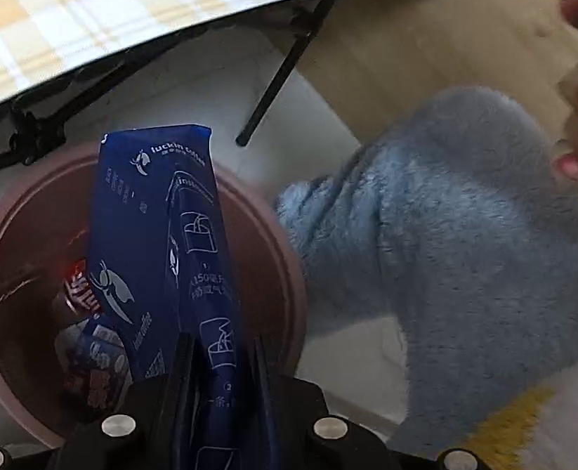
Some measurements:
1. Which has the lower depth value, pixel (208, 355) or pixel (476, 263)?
pixel (208, 355)
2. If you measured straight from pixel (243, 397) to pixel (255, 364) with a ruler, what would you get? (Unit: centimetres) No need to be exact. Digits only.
1
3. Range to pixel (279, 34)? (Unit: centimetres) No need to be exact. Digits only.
94
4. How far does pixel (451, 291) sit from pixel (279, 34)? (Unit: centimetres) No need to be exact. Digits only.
84
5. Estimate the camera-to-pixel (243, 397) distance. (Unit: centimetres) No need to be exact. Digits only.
11
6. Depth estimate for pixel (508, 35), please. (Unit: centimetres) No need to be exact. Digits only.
61
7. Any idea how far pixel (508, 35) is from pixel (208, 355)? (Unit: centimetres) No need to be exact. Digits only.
73
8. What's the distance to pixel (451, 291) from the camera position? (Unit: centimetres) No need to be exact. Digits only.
27
